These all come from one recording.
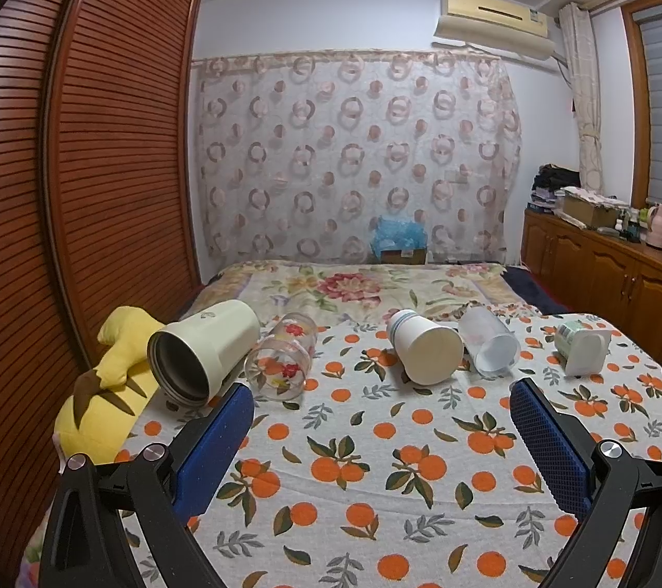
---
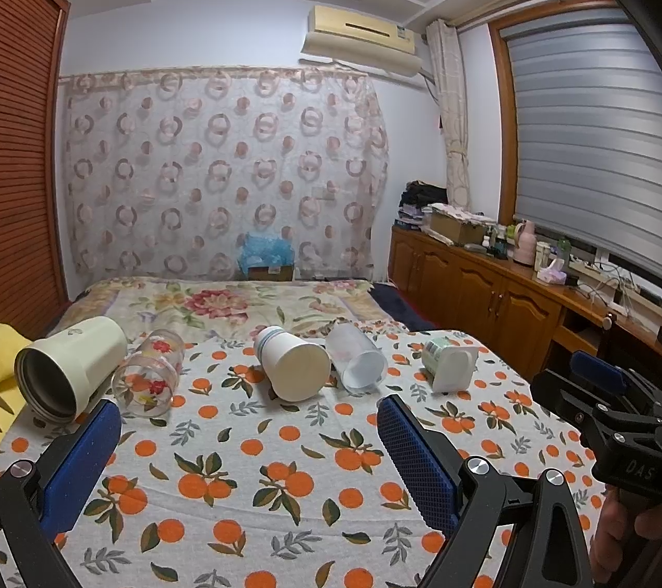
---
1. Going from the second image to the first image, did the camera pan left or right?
Left
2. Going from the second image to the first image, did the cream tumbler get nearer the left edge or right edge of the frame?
Right edge
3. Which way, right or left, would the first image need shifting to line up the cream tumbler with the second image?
Left
